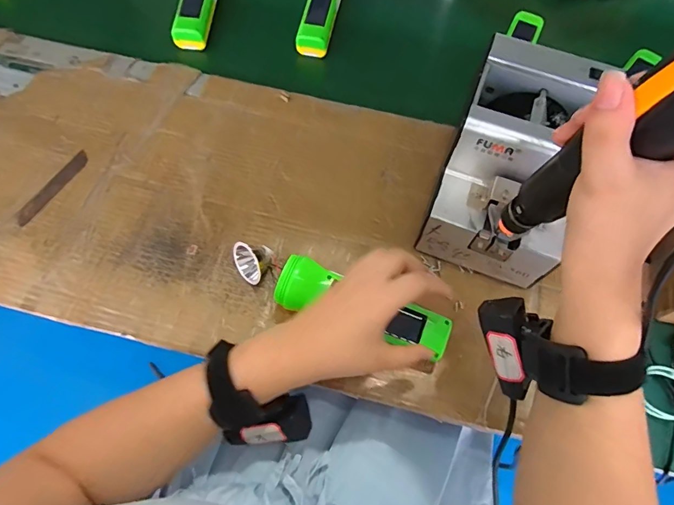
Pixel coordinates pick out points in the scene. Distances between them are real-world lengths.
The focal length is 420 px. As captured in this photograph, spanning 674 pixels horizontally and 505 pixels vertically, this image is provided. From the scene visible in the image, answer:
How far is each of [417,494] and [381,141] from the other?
0.383 m

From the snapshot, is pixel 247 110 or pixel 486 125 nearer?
pixel 486 125

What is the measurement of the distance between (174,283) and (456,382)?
29.5cm

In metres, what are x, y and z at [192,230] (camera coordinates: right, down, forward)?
(-0.155, -0.024, 0.452)

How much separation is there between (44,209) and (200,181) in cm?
16.4

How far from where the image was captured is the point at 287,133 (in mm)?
504

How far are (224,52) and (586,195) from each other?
664 mm

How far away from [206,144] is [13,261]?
0.228m

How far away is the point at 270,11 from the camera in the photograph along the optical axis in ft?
2.372

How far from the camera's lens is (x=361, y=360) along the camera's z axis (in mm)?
317

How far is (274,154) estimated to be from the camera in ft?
1.623

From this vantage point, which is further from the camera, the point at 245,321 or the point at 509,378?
the point at 245,321

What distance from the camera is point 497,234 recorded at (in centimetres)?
37.4

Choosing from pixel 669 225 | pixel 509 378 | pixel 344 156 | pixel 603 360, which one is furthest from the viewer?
pixel 344 156

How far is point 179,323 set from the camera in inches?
16.23

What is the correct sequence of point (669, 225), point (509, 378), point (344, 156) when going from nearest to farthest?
point (669, 225), point (509, 378), point (344, 156)

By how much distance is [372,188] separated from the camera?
481 millimetres

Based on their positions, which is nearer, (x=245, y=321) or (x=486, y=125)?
(x=486, y=125)

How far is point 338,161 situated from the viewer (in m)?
0.494

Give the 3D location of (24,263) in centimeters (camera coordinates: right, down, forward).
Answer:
(-31.5, 1.0, 43.1)

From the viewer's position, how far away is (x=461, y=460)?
0.487m

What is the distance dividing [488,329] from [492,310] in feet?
0.049

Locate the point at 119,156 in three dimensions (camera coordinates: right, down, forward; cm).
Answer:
(-25.3, -11.3, 48.9)
